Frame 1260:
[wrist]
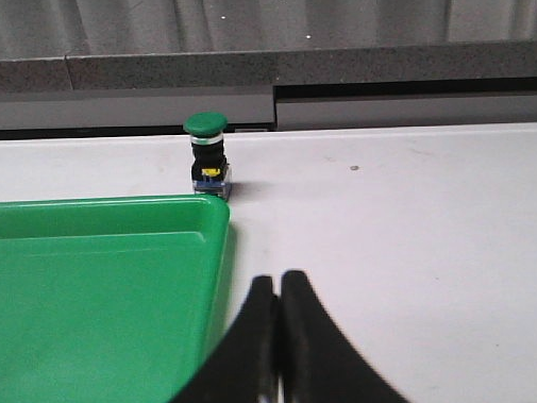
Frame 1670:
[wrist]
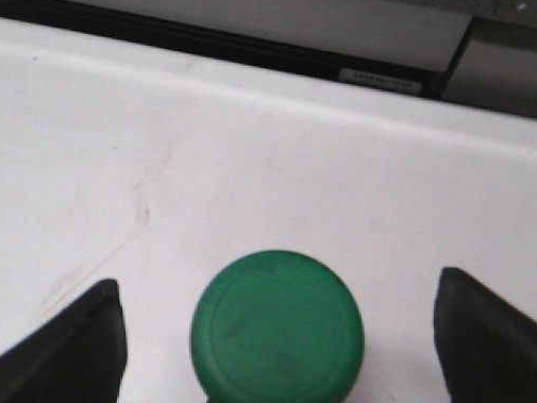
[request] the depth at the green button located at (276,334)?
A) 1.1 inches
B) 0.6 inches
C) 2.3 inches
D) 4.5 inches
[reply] D)
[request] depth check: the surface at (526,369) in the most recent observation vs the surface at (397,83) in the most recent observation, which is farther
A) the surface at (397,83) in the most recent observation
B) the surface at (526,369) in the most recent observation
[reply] A)
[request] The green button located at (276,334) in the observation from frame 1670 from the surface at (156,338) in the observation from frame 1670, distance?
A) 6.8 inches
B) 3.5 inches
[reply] B)
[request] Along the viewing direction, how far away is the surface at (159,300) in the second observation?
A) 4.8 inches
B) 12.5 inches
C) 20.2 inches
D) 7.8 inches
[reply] D)
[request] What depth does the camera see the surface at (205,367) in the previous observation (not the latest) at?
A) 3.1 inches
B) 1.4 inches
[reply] A)
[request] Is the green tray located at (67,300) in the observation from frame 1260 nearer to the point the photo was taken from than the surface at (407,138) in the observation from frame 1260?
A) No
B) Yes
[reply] B)
